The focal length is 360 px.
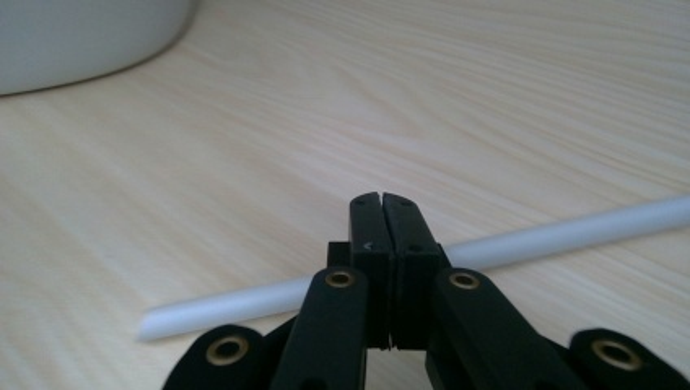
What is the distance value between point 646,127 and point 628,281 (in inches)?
3.28

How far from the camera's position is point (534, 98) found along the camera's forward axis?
18.2 cm

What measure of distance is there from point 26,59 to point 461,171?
0.236 metres

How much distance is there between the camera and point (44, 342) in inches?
5.23

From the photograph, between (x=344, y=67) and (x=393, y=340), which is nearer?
(x=393, y=340)

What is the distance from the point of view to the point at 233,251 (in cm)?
14.9

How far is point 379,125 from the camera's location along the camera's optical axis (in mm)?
179

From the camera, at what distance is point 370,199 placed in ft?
0.335

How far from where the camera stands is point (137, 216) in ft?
0.526

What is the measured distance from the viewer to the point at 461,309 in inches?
2.43

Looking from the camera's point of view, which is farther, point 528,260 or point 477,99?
point 477,99

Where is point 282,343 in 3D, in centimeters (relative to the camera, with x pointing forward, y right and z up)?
(6.4, -1.1, -2.7)

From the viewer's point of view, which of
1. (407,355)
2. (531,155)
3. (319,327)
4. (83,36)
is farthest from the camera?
(83,36)

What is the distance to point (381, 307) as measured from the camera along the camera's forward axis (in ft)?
0.252

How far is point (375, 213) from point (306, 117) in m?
0.108

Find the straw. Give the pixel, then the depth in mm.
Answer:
(562, 236), 143 mm

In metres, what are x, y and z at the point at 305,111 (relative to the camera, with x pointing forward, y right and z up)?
(0.188, -0.021, 0.044)

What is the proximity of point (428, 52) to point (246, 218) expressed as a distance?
140mm
